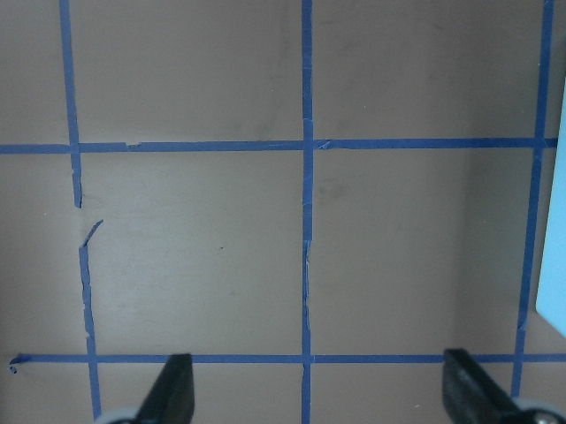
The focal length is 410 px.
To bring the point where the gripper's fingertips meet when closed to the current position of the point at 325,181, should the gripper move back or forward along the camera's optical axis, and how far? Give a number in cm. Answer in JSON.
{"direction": "forward", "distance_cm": 27.3}

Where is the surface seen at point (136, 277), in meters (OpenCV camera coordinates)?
(-0.169, 0.076, 0.455)

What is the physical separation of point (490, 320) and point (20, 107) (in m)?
0.556

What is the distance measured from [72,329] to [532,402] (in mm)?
536

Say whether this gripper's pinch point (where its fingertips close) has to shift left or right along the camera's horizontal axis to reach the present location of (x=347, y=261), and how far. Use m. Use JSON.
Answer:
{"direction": "right", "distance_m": 0.053}

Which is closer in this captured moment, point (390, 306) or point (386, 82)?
point (386, 82)

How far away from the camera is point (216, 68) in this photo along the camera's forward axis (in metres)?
0.416

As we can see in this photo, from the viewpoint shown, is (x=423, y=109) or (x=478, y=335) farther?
(x=478, y=335)

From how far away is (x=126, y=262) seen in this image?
17.79 inches

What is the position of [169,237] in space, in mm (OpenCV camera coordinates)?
(-130, 31, 446)

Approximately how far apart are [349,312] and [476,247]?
154 millimetres

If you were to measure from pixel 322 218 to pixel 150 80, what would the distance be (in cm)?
22.8

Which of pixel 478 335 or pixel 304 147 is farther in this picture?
pixel 478 335

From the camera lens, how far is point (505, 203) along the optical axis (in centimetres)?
43.3

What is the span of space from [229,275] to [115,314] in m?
0.139

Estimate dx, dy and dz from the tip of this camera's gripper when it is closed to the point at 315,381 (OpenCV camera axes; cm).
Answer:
(2.0, 13.8, 31.1)

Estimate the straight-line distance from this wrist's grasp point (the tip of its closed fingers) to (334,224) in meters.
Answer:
0.287

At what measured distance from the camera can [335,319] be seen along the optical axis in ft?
1.502

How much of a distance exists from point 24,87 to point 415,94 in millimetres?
403

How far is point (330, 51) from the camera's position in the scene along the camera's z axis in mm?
411

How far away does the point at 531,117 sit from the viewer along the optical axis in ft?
1.370

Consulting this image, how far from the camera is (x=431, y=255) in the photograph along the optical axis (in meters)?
0.444

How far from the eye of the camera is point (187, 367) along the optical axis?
0.446 feet

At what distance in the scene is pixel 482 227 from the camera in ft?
1.436

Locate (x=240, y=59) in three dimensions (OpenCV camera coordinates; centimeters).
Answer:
(-4.8, -15.2, 41.4)
